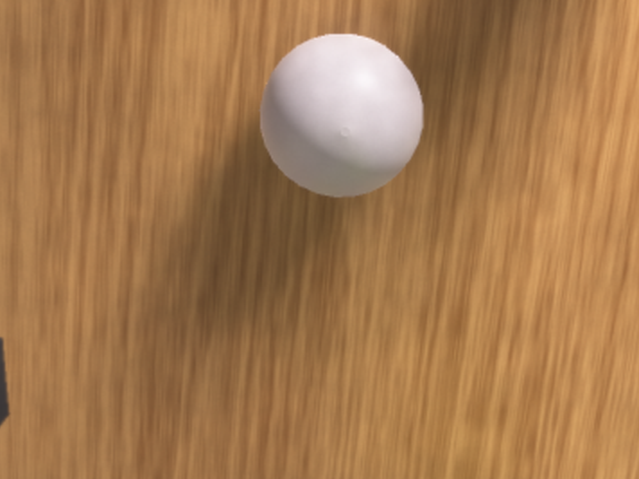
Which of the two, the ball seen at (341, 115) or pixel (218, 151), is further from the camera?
Pixel (218, 151) lies farther out.

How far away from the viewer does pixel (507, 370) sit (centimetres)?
Its depth is about 45.5 cm.

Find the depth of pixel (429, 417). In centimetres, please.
Estimated at 46.1 cm.

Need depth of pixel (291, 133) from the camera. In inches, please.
Its depth is about 14.0 in.

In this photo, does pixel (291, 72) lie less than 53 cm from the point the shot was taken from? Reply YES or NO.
YES.

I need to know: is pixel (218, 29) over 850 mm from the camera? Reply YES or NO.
NO.

